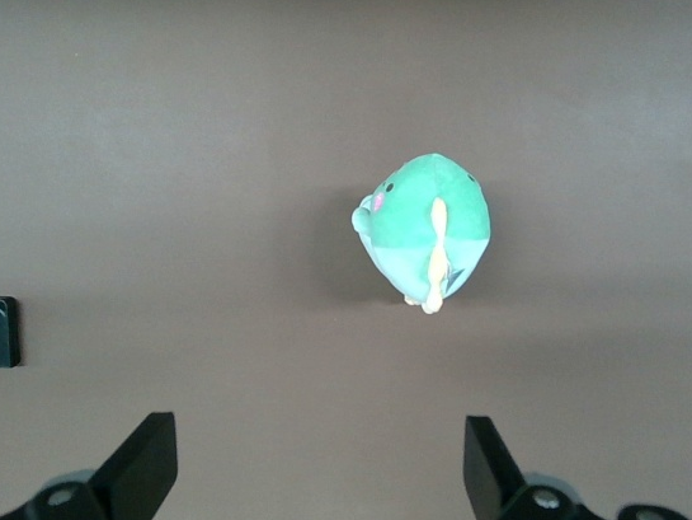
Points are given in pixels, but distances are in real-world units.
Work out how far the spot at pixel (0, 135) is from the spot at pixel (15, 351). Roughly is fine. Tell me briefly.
Around 10 inches.
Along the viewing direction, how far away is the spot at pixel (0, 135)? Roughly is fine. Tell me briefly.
Approximately 22 inches.
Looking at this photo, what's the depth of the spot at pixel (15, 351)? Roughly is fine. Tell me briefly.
Looks like 24 inches.
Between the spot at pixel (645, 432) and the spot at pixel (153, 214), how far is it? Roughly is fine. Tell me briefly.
Around 25 inches, point to point.
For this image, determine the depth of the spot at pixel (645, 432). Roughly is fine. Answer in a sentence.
It's roughly 23 inches from the lens.
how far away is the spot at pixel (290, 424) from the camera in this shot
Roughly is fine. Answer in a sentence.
It's 24 inches away.
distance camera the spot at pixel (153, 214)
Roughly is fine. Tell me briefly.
23 inches or so.
